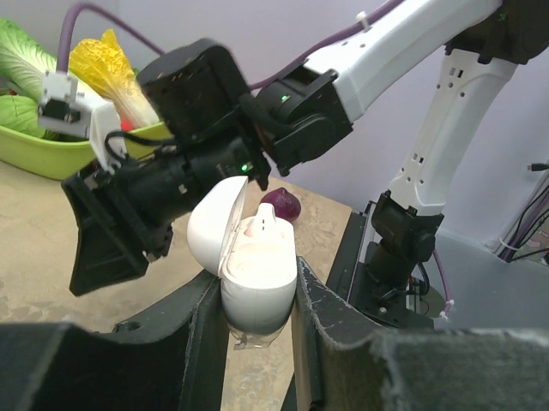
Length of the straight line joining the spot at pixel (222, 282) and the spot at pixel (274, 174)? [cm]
72.2
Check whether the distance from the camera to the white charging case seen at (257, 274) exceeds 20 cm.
nope
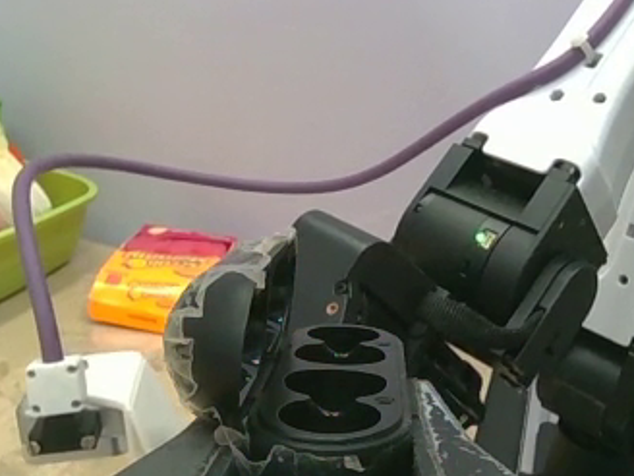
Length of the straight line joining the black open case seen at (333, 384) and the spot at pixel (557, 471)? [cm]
42.3
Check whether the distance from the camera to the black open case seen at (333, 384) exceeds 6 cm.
yep
